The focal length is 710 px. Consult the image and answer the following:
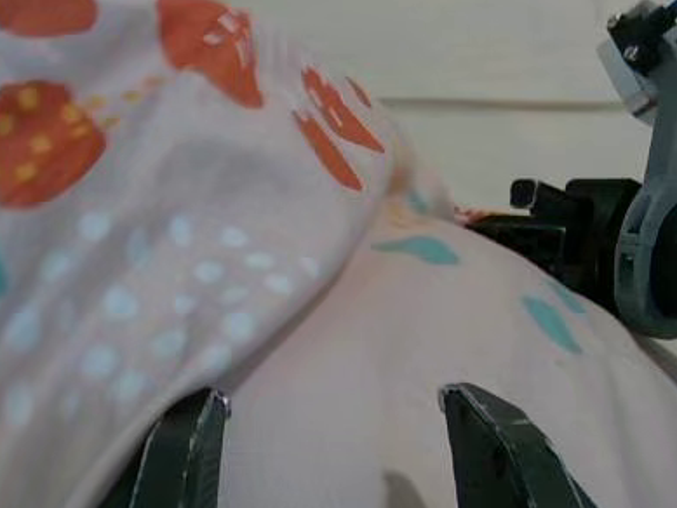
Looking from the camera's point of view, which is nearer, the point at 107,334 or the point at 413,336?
the point at 107,334

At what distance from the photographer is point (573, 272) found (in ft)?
0.930

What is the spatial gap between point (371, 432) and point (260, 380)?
22mm

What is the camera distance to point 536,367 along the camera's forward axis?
0.165 metres

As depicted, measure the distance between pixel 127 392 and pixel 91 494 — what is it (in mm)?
17

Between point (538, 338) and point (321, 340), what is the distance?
6.4 cm

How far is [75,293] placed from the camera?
0.388ft

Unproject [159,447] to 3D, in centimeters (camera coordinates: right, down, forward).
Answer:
(-2.2, 2.4, 8.5)

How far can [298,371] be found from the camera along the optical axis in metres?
0.129

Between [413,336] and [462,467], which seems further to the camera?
[413,336]

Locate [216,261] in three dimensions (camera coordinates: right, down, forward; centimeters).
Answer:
(-2.2, 0.2, 12.9)

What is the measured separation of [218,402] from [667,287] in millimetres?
215

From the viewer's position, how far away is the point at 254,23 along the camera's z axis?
0.182 meters

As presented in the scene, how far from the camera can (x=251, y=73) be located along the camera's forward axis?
0.547 feet

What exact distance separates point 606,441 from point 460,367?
3.9cm

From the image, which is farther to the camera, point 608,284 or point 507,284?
point 608,284

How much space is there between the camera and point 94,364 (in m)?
0.109

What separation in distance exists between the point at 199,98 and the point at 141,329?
5.8 cm

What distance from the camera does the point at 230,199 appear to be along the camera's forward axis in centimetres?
14.1

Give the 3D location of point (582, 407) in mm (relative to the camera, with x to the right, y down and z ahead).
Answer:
(55, 35, 164)

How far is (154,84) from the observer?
0.490ft

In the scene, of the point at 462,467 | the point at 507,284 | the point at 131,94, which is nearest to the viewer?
the point at 462,467

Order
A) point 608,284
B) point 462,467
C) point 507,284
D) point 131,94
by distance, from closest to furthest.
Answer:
point 462,467
point 131,94
point 507,284
point 608,284
